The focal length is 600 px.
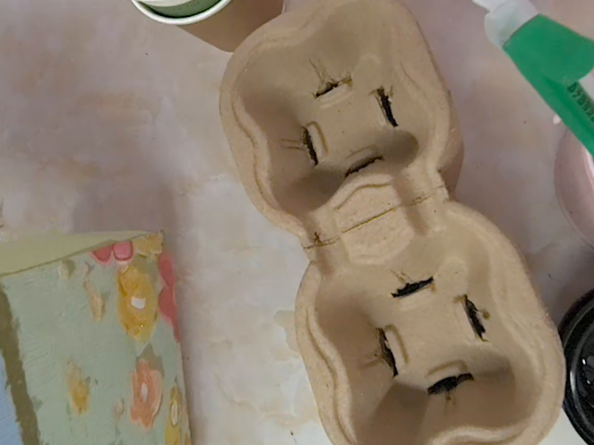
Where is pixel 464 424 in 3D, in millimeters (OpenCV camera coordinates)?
(70, 78, 257)

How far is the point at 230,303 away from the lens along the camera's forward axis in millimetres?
413

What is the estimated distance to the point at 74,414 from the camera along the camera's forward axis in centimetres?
28.9

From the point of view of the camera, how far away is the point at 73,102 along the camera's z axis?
1.530ft

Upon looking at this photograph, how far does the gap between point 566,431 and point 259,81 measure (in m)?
0.249

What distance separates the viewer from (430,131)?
0.271 m

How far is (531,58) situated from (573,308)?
0.620 feet

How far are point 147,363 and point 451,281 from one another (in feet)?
0.598

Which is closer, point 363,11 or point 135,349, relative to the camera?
point 363,11

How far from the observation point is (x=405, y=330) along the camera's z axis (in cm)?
30.5

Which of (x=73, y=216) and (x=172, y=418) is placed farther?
(x=73, y=216)

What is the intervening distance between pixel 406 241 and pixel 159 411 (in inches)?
7.49

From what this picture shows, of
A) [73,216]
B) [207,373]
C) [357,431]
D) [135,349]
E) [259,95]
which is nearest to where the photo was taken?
[357,431]

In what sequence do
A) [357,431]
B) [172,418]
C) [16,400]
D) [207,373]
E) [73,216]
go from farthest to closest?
[73,216], [207,373], [172,418], [357,431], [16,400]

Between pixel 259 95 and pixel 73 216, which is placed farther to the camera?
pixel 73 216

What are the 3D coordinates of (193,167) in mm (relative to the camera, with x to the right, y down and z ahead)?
(-75, -38, 430)

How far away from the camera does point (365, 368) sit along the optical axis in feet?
0.940

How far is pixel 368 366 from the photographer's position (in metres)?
0.289

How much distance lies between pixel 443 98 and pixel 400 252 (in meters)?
0.067

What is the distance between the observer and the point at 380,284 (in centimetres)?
29.9

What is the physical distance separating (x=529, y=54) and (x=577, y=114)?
0.052 m

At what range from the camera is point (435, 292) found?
30.1 centimetres

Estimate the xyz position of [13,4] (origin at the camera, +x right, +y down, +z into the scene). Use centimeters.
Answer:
(-23.7, -17.1, 49.2)
